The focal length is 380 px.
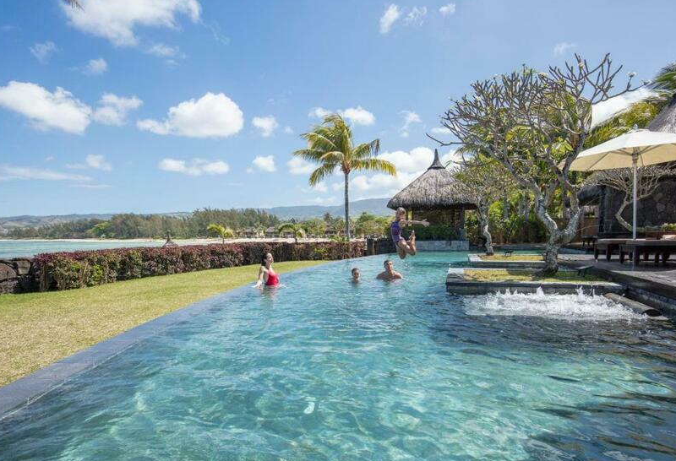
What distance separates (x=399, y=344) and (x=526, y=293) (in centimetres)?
396

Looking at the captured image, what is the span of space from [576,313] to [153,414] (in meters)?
6.69

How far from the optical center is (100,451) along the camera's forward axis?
9.91 ft

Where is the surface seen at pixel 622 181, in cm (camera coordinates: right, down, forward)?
(1150, -196, 1559)

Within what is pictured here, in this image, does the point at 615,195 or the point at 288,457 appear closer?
the point at 288,457

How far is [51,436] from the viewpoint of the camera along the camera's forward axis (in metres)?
3.15

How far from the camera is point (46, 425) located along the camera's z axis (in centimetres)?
328

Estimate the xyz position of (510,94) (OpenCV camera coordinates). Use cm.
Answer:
(457, -359, 1018)

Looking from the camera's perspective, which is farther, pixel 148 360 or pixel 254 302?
pixel 254 302

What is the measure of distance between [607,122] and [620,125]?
70 centimetres

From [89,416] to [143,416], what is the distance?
0.45 metres

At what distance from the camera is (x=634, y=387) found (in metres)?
3.87

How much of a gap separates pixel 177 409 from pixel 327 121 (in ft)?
78.6

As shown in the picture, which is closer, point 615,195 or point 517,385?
point 517,385

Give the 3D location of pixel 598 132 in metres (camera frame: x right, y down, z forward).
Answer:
(15.92, -6.01, 23.52)

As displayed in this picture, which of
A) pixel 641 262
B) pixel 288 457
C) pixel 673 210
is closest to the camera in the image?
pixel 288 457

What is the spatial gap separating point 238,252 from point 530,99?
502 inches

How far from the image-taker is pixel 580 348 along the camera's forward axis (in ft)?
16.5

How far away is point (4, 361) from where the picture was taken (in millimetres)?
4532

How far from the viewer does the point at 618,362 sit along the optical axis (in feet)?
14.8

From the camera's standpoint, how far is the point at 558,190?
29.3m

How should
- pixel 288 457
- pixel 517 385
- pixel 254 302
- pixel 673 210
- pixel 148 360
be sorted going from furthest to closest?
pixel 673 210
pixel 254 302
pixel 148 360
pixel 517 385
pixel 288 457

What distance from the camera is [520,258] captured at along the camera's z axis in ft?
45.2
